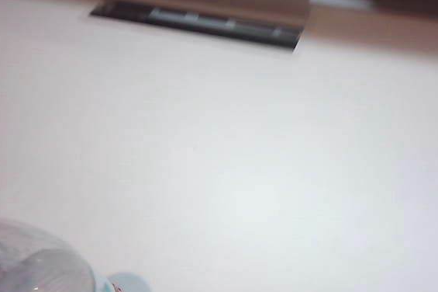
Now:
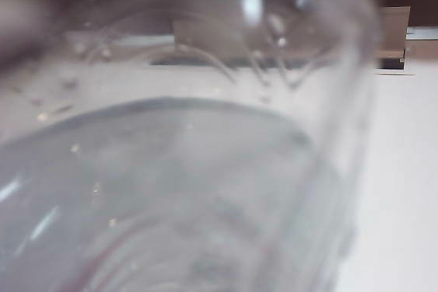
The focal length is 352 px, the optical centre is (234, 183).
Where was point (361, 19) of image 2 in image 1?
out of view
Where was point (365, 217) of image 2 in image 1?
[214, 202]
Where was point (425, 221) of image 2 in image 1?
[244, 207]
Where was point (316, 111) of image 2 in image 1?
[216, 95]
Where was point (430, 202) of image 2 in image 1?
[253, 192]
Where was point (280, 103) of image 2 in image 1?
[191, 84]
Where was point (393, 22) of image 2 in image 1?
out of view
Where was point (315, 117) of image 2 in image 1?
[213, 103]
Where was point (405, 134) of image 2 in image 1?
[265, 129]
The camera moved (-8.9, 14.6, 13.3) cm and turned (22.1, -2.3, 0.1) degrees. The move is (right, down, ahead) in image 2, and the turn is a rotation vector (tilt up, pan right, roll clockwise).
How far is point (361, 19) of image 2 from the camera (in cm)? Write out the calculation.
Match in image 1: out of view, so can't triangulate
Depth by eye ≈ 48.9 cm
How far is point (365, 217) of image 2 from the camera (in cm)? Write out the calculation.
Match in image 1: (214, 202)
Lens distortion: small
Without the rotation = (214, 202) rotated by (-22.1, 2.3, -0.1) degrees = (227, 348)
Disparity in x = 227 − 365 = -138 px
Pixels from centre = 227 − 234 = -7 px
Depth = (focal length × move right − pixels from centre × move ahead) / disparity = (352 × (-8.9) − (-7) × 13.3) / (-138) = (-3132.8 − (-93.1)) / (-138) = -3039.7 / (-138) = 22.0 cm
